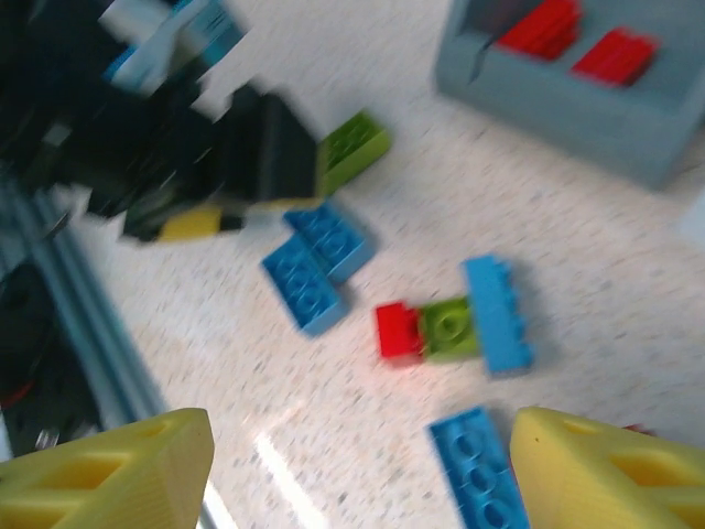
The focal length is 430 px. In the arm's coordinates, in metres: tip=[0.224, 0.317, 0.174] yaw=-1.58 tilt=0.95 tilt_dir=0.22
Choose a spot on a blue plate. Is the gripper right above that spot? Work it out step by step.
Blue plate: at (474, 457)
Where the gripper would land: (448, 457)
Offset right in the image: about 0.013 m
Offset up in the image: about 0.000 m
Image right, in the arm's axes = (cos(yaw), sin(yaw)) = (cos(-1.58), sin(-1.58)) = (-0.009, -1.000)
Image up, in the arm's axes = (-sin(yaw), cos(yaw)) = (1.000, -0.009)
Move = offset right * image right + offset up * image up = 0.013 * (-0.009, -1.000) + 0.000 * (1.000, -0.009) = (0.000, -0.013) m
Target = tip + move = (0.224, 0.317) + (0.000, -0.013) = (0.224, 0.304) m
Length of the move = sqrt(0.000^2 + (-0.013)^2) = 0.013 m
Lined up (within 0.02 m)? 0.013 < 0.02, so yes
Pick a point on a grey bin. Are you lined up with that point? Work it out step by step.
Grey bin: at (551, 94)
Where the gripper would land: (448, 457)
Offset right in the image: about 0.081 m
Offset up in the image: about 0.184 m
Image right, in the arm's axes = (cos(yaw), sin(yaw)) = (cos(-1.58), sin(-1.58)) = (-0.009, -1.000)
Image up, in the arm's axes = (-sin(yaw), cos(yaw)) = (1.000, -0.009)
Move = offset right * image right + offset up * image up = 0.081 * (-0.009, -1.000) + 0.184 * (1.000, -0.009) = (0.183, -0.083) m
Target = tip + move = (0.224, 0.317) + (0.183, -0.083) = (0.407, 0.234) m
Length of the move = sqrt(0.183^2 + (-0.083)^2) = 0.201 m
Lined up (within 0.02 m)? 0.201 >= 0.02, so no
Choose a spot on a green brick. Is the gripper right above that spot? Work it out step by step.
Green brick: at (353, 149)
Where the gripper would land: (448, 457)
Offset right in the image: about -0.049 m
Offset up in the image: about 0.211 m
Image right, in the arm's axes = (cos(yaw), sin(yaw)) = (cos(-1.58), sin(-1.58)) = (-0.009, -1.000)
Image up, in the arm's axes = (-sin(yaw), cos(yaw)) = (1.000, -0.009)
Move = offset right * image right + offset up * image up = -0.049 * (-0.009, -1.000) + 0.211 * (1.000, -0.009) = (0.211, 0.047) m
Target = tip + move = (0.224, 0.317) + (0.211, 0.047) = (0.435, 0.364) m
Length of the move = sqrt(0.211^2 + 0.047^2) = 0.216 m
Lined up (within 0.02 m)? 0.216 >= 0.02, so no
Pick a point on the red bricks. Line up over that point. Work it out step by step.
Red bricks: at (611, 55)
Where the gripper would land: (448, 457)
Offset right in the image: about 0.129 m
Offset up in the image: about 0.232 m
Image right, in the arm's axes = (cos(yaw), sin(yaw)) = (cos(-1.58), sin(-1.58)) = (-0.009, -1.000)
Image up, in the arm's axes = (-sin(yaw), cos(yaw)) = (1.000, -0.009)
Move = offset right * image right + offset up * image up = 0.129 * (-0.009, -1.000) + 0.232 * (1.000, -0.009) = (0.231, -0.131) m
Target = tip + move = (0.224, 0.317) + (0.231, -0.131) = (0.455, 0.186) m
Length of the move = sqrt(0.231^2 + (-0.131)^2) = 0.266 m
Lined up before moving (within 0.02 m)? 0.266 >= 0.02, so no
